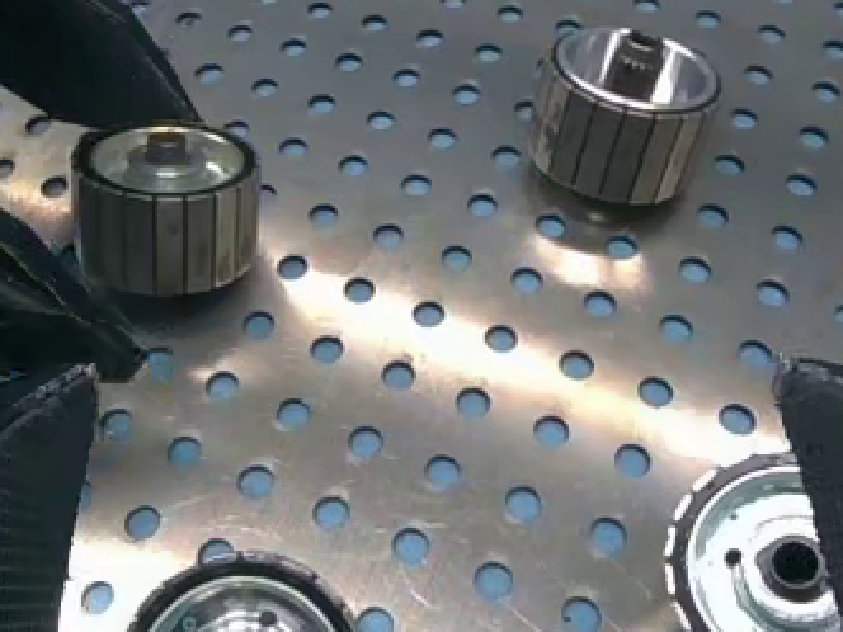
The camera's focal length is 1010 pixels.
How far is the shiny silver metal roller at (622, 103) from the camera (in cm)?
21.7
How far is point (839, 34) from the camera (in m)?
0.260
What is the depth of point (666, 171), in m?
0.214
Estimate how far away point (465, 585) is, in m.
0.179
